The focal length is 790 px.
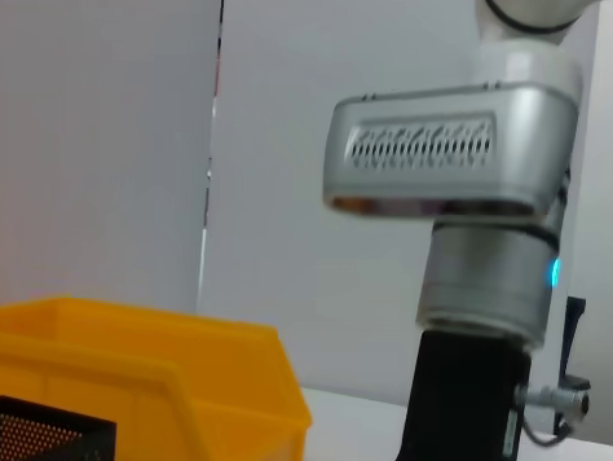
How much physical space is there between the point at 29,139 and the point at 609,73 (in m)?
2.305

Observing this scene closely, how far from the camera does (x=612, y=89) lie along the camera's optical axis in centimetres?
255.3

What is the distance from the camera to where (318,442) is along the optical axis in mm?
703

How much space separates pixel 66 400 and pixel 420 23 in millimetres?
556

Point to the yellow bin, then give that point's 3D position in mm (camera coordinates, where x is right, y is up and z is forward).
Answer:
(140, 378), at (-92, -82, 439)

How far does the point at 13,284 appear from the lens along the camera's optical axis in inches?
24.65

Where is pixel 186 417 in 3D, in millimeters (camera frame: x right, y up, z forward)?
(-65, -102, 428)

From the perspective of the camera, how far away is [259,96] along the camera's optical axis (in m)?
0.898

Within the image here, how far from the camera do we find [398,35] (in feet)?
2.773

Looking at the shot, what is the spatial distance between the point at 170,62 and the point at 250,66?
0.373 feet

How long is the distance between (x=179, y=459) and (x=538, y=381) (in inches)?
19.22

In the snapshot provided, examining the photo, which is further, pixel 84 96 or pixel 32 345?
pixel 84 96

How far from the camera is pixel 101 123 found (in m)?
0.717

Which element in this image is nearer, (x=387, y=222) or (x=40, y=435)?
(x=40, y=435)

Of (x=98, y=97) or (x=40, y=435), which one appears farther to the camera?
(x=98, y=97)

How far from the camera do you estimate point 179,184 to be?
85.5cm

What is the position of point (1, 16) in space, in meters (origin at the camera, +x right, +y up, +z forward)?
(-0.226, 0.159, 0.593)

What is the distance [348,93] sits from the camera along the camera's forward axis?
2.837 feet
